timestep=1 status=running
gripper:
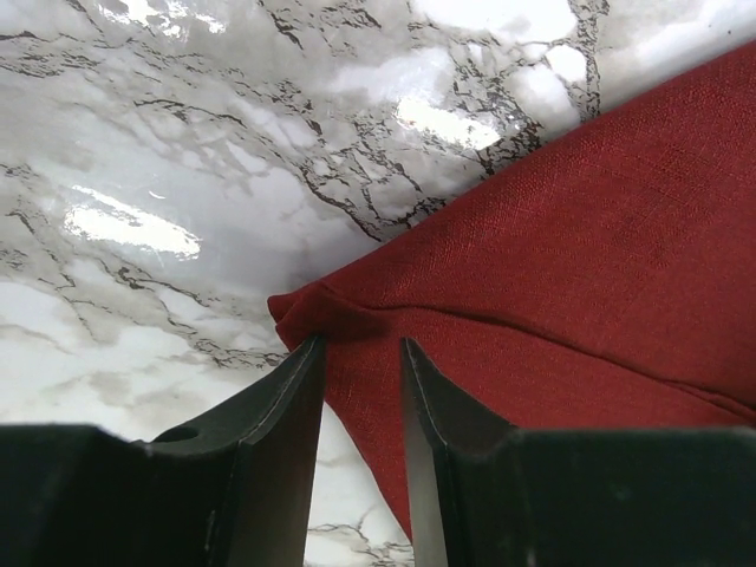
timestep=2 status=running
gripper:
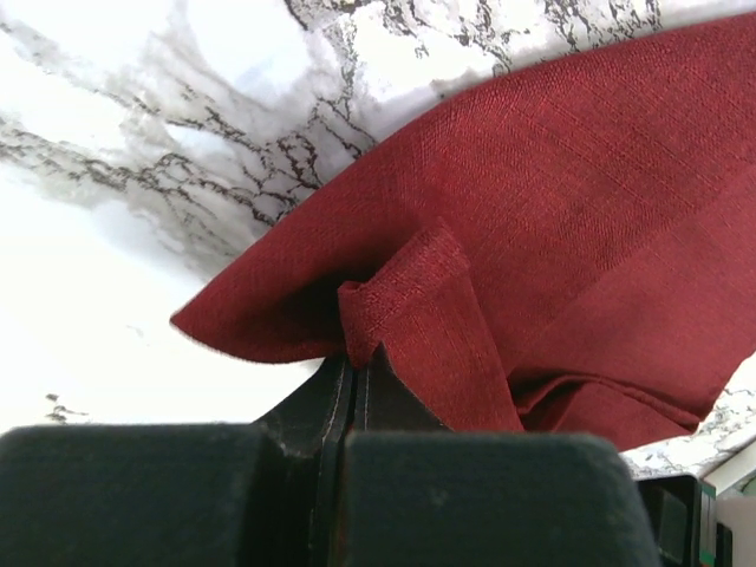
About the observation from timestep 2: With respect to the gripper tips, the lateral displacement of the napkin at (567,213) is 7 cm to the right.
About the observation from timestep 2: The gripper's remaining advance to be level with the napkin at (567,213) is 4 cm.
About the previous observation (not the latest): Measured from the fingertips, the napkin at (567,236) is 9 cm away.
